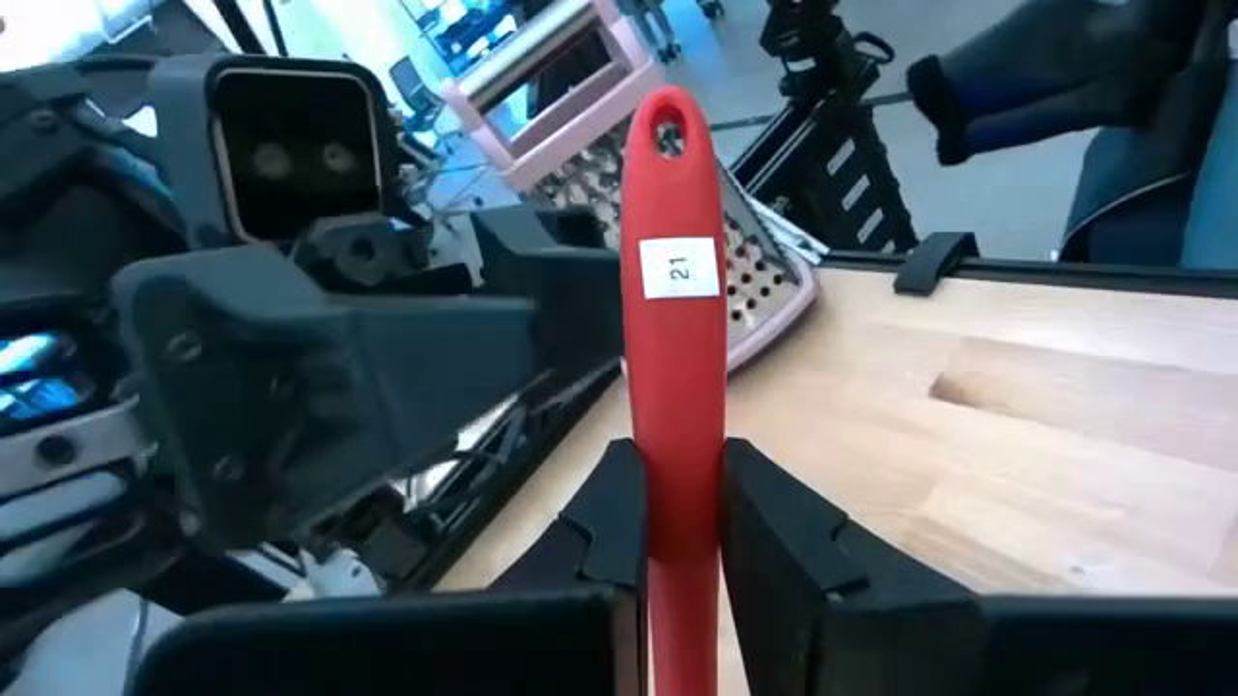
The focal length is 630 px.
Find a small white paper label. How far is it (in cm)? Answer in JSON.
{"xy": [677, 260], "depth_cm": 10.2}
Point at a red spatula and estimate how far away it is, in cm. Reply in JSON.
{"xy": [672, 200], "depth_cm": 10.3}
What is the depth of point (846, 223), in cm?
65.5
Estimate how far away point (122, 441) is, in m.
0.130
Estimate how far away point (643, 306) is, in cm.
10.2
